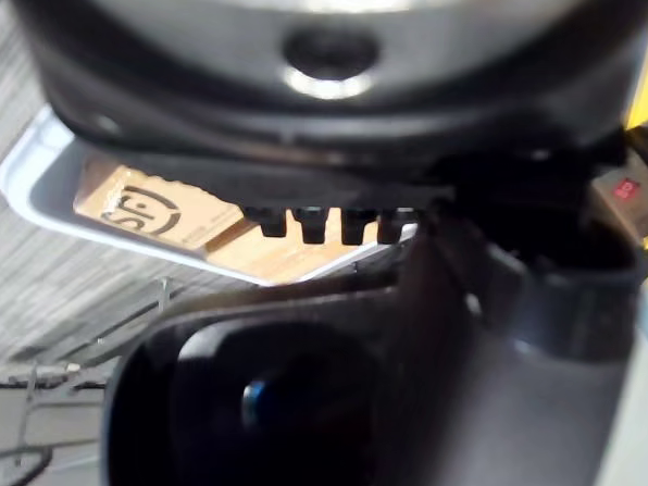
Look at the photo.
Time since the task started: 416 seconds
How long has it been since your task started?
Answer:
It has been 416 seconds since the task started.
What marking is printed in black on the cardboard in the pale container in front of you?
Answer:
The letters SF in a circular logo
I'd like to know which is nearer the camera: the point at (358, 73) or the dark housing at (301, 416).
Answer:
the point at (358, 73)
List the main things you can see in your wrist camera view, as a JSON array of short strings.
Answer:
["black plastic parts", "cardboard box", "pale container", "grey streaked surface", "metal wire rack"]
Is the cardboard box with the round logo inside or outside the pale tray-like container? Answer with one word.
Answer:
Inside
